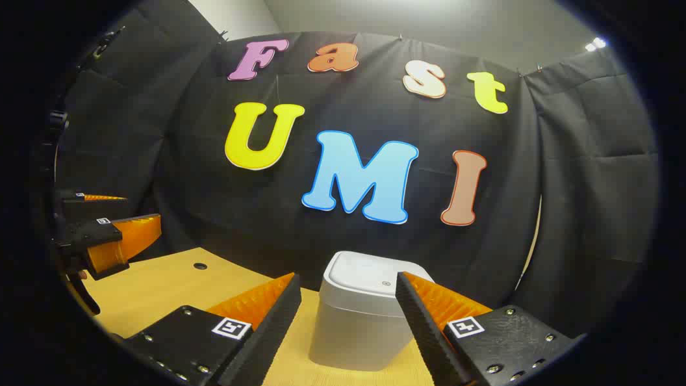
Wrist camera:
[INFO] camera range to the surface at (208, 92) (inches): 27.0
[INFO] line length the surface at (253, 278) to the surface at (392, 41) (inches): 51.1
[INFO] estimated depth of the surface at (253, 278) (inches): 26.6
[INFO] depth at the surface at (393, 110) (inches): 26.1
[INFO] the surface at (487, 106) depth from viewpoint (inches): 24.8
